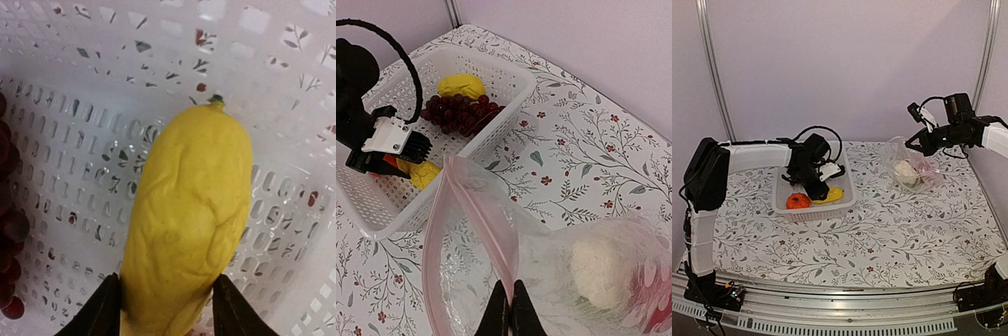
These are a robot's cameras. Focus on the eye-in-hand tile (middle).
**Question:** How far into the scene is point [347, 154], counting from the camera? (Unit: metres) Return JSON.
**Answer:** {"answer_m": 0.385}

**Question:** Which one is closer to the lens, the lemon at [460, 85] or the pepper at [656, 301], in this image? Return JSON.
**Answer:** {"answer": "pepper"}

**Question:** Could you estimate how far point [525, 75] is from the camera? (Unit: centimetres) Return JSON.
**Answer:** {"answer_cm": 36.2}

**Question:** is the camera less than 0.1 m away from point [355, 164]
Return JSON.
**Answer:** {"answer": false}

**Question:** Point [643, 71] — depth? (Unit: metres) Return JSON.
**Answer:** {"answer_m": 0.361}

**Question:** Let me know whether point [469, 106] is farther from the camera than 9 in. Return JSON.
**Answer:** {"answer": true}

